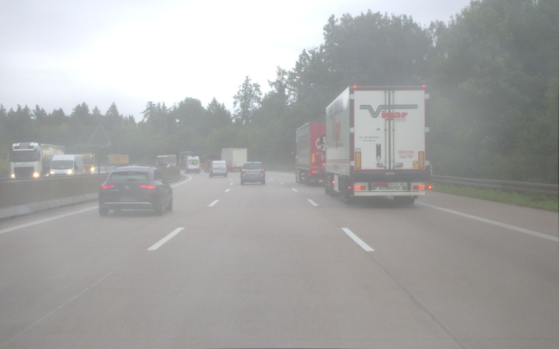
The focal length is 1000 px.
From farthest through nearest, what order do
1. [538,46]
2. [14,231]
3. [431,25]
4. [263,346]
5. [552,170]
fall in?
1. [538,46]
2. [552,170]
3. [431,25]
4. [14,231]
5. [263,346]

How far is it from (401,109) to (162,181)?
896 centimetres

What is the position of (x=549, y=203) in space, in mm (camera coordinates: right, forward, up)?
(8813, 32322, -1046)

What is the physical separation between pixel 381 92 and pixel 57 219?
11.0m

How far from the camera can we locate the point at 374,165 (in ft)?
103

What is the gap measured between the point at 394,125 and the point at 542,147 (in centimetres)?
1742

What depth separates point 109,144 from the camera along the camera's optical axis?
1952 inches

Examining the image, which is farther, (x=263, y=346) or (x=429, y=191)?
(x=429, y=191)

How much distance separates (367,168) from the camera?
103 feet

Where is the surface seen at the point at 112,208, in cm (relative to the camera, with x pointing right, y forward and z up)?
(-433, 2612, -99)

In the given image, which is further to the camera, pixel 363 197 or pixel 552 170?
pixel 552 170

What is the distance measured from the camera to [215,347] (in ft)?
27.2

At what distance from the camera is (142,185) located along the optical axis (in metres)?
26.3

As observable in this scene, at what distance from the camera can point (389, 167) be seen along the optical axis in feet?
103

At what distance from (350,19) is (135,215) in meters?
9.85

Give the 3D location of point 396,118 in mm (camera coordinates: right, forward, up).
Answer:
(3773, 31533, 1653)

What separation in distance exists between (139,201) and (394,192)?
9097 mm

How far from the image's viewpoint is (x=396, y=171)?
3161 centimetres

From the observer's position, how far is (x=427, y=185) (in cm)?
3156

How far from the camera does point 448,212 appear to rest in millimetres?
31474

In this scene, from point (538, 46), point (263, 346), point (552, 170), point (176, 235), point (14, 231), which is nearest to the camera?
point (263, 346)

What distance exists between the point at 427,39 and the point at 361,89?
8.55 ft

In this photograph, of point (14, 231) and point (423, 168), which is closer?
point (14, 231)
